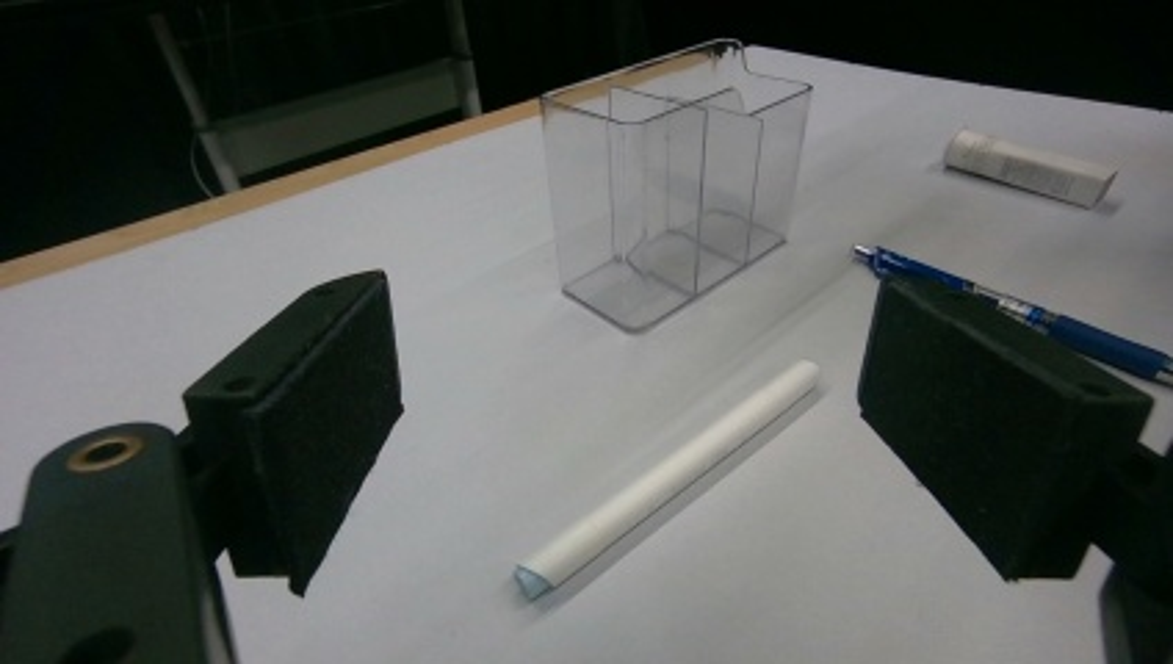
The short white cylinder has a width of 27 mm.
In the comparison between the blue pen and the white stick, the closer to the camera is the white stick.
The distance from the white stick near (x=670, y=477) to the short white cylinder near (x=1030, y=167) is 325 mm.
